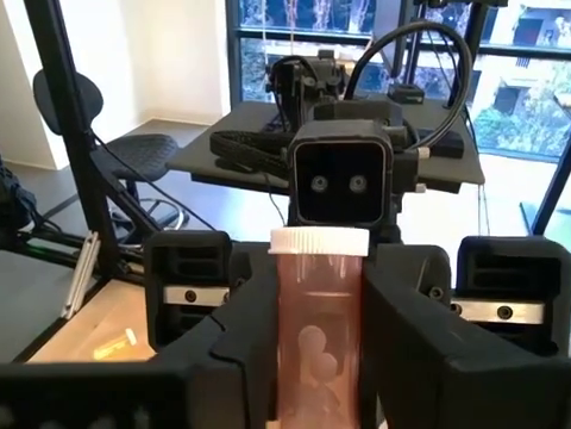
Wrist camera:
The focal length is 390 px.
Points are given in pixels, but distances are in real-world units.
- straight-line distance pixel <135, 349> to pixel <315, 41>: 3.2 m
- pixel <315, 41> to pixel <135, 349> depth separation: 2.7 m
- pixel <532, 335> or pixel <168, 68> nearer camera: Pixel <532, 335>
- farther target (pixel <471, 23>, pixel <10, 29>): Pixel <10, 29>
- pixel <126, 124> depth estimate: 3.5 m
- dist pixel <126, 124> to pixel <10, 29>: 1.2 m
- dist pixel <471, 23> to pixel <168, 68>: 3.0 m
